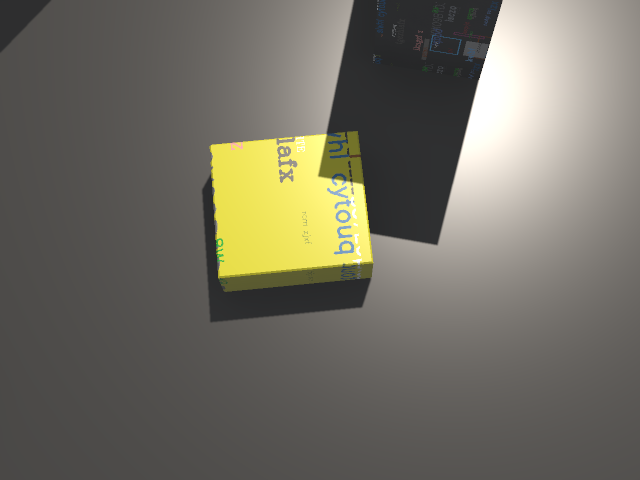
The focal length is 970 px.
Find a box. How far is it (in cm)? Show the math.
Position in the image: (290, 211)
Edges: (214, 218), (365, 204)
Size in the image = √((365 − 214)² + (218 − 204)²) = 152 px
Physical size ≈ 7.5 cm
Depth = focal length × physical size / size in the image = 970 × 7.5 / 152 = 47.9 cm
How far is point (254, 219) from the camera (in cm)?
48.3
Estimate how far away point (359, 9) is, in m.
0.55
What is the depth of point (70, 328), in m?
0.49
